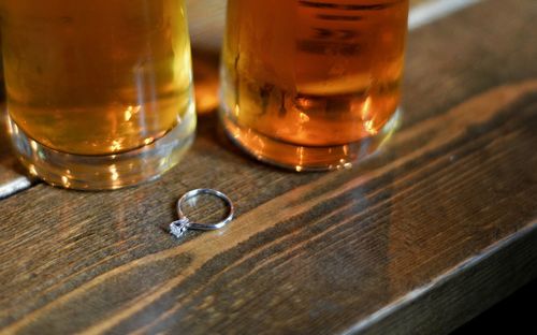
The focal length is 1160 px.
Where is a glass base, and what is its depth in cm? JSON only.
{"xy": [104, 165], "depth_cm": 40.1}
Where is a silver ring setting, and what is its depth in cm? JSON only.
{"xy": [196, 226], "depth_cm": 39.2}
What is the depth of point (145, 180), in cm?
40.9
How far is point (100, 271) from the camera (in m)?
0.374
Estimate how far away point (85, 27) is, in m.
0.368
